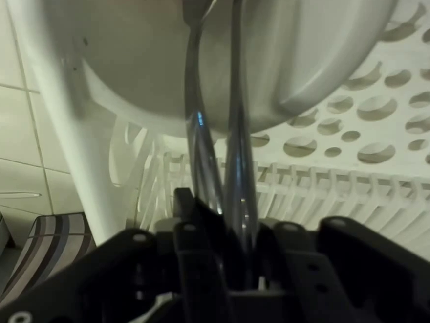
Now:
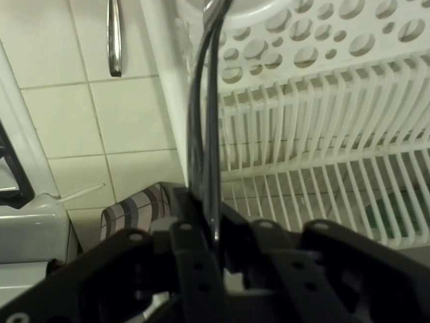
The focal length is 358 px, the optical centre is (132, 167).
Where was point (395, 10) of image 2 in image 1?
out of view
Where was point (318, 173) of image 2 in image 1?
hidden
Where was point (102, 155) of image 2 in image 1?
[40, 168]
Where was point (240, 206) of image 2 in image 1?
hidden
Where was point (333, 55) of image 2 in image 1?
[335, 153]
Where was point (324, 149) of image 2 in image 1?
hidden
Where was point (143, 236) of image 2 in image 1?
on the gripper
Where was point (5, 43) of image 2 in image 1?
out of view
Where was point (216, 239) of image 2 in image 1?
on the gripper
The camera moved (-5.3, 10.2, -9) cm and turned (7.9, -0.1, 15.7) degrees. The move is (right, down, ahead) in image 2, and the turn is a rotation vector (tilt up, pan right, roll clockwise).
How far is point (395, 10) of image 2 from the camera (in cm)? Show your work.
Same point in image 1: out of view, so can't triangulate
Depth by eye ~ 34.1 cm
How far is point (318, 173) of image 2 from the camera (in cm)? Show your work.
Same point in image 1: hidden, so can't triangulate
Depth by eye ~ 50.0 cm
